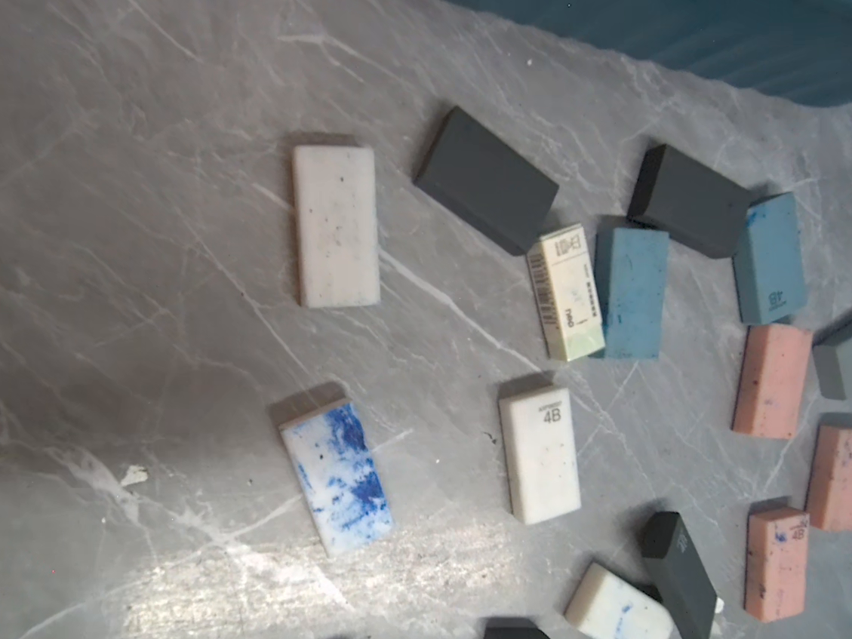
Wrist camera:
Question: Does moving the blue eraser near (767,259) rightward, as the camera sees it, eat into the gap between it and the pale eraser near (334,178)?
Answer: No

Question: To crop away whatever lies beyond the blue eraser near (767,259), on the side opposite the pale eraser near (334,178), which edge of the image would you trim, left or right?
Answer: Right

